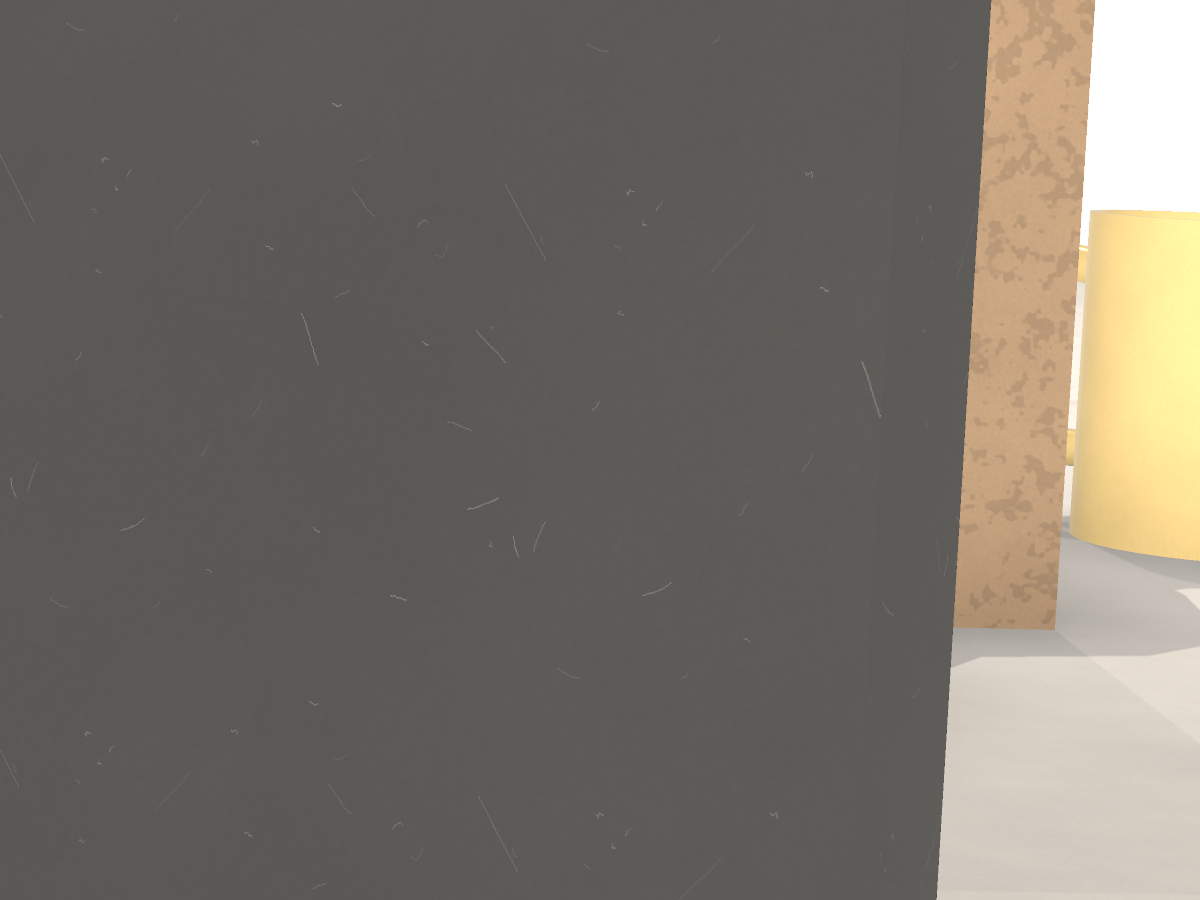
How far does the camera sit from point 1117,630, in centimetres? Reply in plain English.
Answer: Looking through the camera, point 1117,630 is about 66.5 centimetres away.
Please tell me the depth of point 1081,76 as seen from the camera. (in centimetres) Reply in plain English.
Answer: Measured from the camera, point 1081,76 is 64.9 centimetres away.
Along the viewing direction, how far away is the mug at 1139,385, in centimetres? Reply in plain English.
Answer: The mug at 1139,385 is at a depth of 78.4 centimetres.
